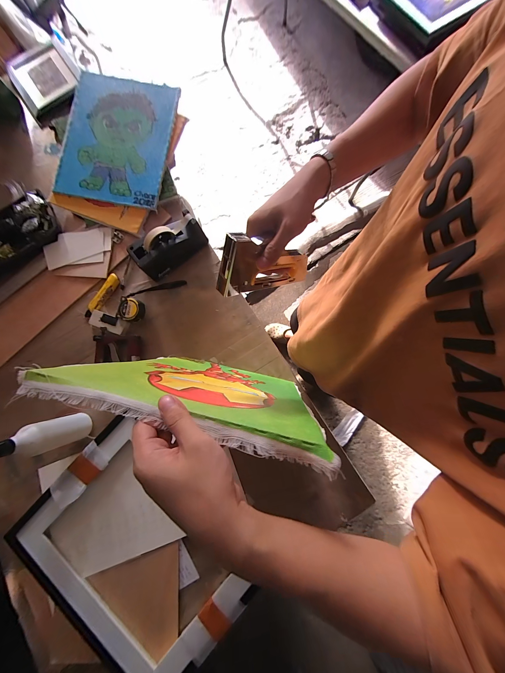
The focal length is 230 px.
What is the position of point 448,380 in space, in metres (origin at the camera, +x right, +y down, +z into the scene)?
(0.192, 0.043, 0.227)

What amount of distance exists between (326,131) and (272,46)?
2.584 feet

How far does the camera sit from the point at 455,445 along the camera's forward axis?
0.786 ft

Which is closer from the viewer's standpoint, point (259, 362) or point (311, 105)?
point (259, 362)

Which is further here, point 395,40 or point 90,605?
point 395,40

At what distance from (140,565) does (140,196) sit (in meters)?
1.015

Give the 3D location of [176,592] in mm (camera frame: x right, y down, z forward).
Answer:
(-189, 638, 578)

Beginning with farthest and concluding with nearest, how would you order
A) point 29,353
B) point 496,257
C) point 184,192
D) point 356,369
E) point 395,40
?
1. point 184,192
2. point 395,40
3. point 29,353
4. point 356,369
5. point 496,257

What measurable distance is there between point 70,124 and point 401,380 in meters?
1.110

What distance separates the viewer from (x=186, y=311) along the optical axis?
67.7cm

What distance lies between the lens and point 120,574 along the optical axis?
1.896ft

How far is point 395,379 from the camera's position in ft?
0.985

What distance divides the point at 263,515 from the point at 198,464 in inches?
3.30

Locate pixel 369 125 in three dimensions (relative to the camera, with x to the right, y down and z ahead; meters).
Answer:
(0.146, -0.264, 0.289)

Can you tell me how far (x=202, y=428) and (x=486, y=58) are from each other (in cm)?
38.8

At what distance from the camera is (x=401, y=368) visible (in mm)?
282

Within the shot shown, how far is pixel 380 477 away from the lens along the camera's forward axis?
4.126 feet

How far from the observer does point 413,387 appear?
0.275m

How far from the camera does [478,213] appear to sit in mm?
171

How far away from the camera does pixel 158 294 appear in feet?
2.228

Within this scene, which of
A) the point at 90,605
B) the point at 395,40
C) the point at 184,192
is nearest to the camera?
the point at 90,605

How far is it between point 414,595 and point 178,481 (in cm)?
22.4

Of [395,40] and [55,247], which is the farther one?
[395,40]
